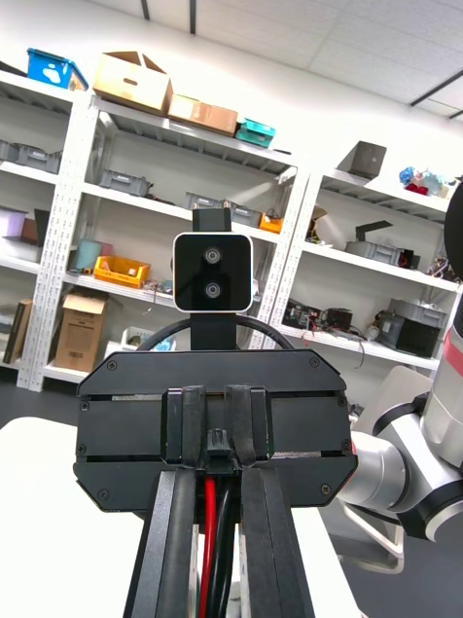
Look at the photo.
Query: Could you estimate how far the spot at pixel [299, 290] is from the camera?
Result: 9.1ft
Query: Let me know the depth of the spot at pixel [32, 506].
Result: 2.1ft
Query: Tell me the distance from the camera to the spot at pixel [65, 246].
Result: 7.4ft
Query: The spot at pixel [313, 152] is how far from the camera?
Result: 8.8ft
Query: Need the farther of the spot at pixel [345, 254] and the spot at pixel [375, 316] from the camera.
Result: the spot at pixel [375, 316]
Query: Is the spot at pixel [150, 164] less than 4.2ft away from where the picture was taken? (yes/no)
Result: no
